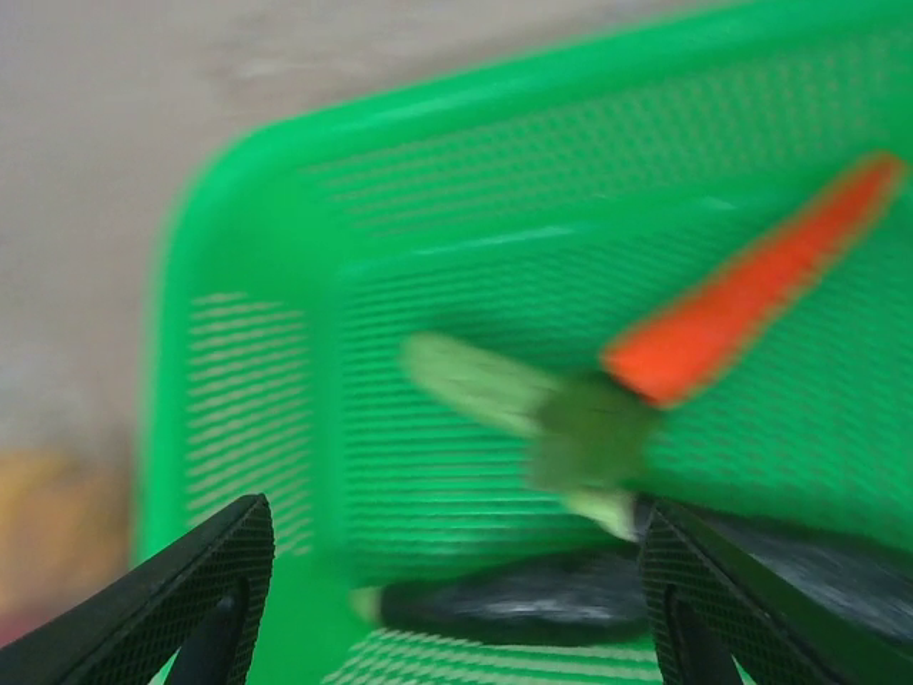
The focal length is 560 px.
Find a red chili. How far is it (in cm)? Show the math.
Position in the image: (742, 300)
Opposite edges: (626, 386), (890, 194)
Apparent span = sqrt((890 - 626)^2 + (386 - 194)^2) = 326 px
True span ≈ 14.6 cm
Depth = focal length * true span / apparent span = 560 * 14.6 / 326 = 25.1 cm
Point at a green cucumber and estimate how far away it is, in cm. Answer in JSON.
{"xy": [470, 383], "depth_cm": 26.2}
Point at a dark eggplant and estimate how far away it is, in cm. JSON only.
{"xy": [527, 600], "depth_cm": 24.1}
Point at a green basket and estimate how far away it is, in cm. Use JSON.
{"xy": [200, 257], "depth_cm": 26.6}
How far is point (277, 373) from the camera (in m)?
0.297
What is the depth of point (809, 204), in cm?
25.7
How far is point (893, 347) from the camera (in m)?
0.240
